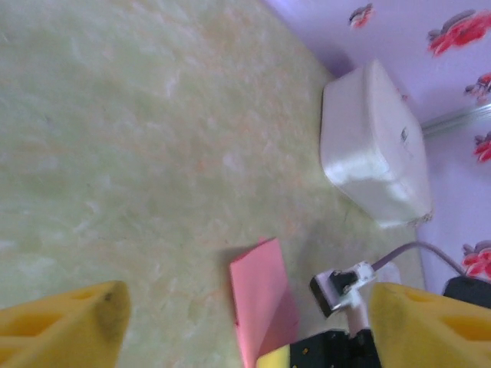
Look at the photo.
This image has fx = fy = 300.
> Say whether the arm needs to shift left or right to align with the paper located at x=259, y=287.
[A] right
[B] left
A
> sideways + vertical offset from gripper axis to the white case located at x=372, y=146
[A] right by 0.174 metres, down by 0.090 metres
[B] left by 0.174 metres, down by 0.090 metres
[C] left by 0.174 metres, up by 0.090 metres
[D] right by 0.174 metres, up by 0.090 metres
A
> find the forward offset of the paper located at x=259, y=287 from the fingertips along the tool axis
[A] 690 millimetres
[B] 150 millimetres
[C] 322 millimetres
B
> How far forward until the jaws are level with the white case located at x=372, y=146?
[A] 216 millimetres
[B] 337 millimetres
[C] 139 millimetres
B
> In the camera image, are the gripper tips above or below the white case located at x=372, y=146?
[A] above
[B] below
B
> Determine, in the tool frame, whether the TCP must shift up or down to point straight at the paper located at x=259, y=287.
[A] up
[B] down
B
